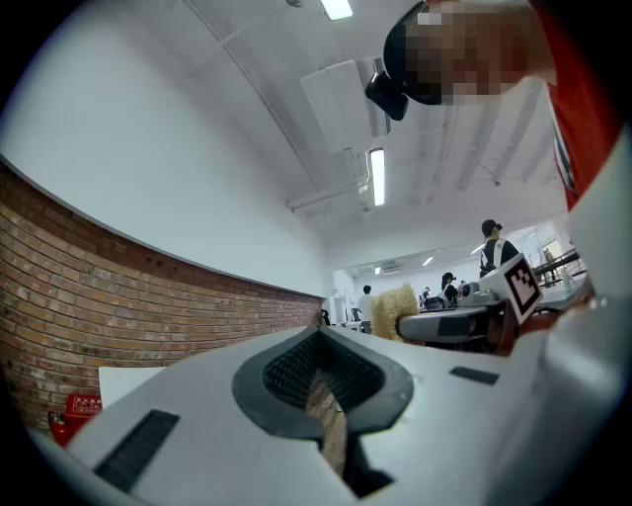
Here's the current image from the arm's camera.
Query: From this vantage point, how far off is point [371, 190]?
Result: Looking through the camera, point [371, 190] is about 248.9 centimetres away.
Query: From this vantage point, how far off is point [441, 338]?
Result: Looking through the camera, point [441, 338] is about 10.4 centimetres away.
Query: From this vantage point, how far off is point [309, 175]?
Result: Looking through the camera, point [309, 175] is about 230.0 centimetres away.
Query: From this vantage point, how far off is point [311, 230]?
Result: Looking through the camera, point [311, 230] is about 339.4 centimetres away.
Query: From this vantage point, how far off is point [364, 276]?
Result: Looking through the camera, point [364, 276] is about 538.9 centimetres away.
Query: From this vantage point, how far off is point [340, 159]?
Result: Looking through the camera, point [340, 159] is about 226.1 centimetres away.
